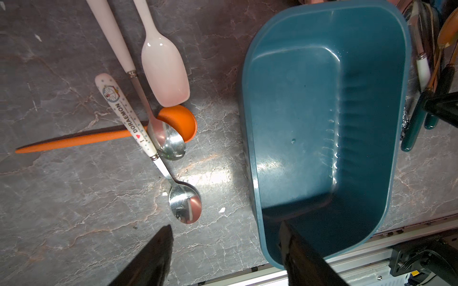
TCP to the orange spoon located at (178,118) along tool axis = 0.099 metres
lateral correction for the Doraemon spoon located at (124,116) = Left
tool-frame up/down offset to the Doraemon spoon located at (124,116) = Up by 0.040 metres
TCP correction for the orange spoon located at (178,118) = Left by 0.051 metres, up by 0.032 metres
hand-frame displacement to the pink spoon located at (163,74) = Left by 0.061 metres, up by 0.073 metres, forward by 0.105 metres
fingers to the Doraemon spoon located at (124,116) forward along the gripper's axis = 0.081 metres
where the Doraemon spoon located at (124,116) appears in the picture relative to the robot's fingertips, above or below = Above
